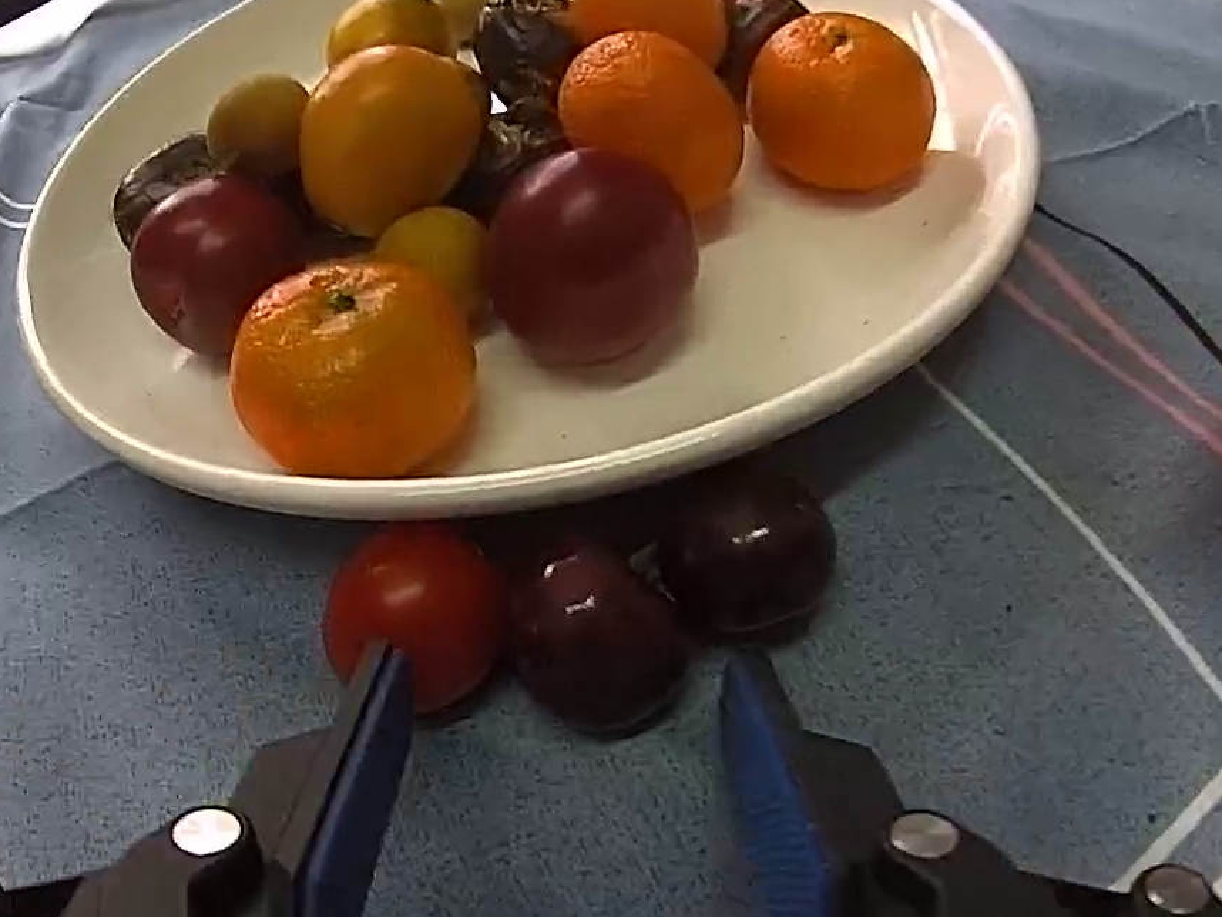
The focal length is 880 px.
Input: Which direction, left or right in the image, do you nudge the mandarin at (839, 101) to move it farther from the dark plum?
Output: right
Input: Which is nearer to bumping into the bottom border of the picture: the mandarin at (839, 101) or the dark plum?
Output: the dark plum
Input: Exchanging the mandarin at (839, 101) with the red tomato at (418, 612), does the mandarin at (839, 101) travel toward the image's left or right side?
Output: left
